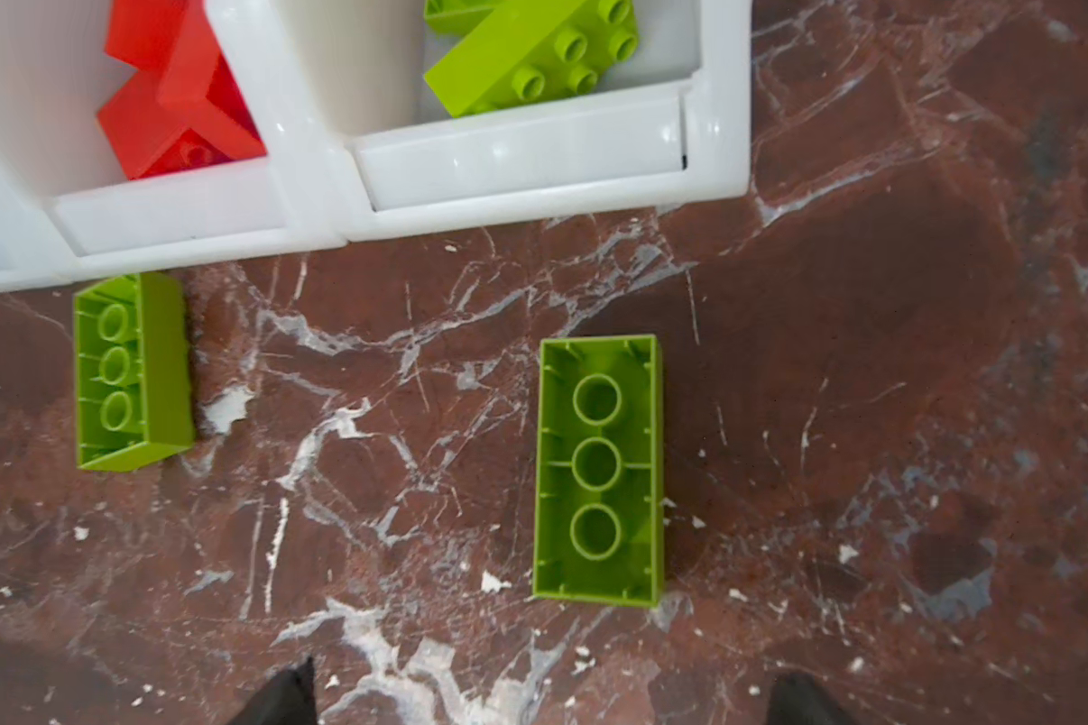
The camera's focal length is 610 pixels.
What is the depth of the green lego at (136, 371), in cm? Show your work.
True size ≈ 4.0 cm
Endpoints: (75, 375), (188, 368)
Apparent size = sqrt((188 - 75)^2 + (375 - 368)^2) = 113 px
Depth = focal length * true size / apparent size = 610 * 4.0 / 113 = 21.6 cm
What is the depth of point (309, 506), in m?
0.209
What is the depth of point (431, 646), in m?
0.186
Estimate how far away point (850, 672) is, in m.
0.152
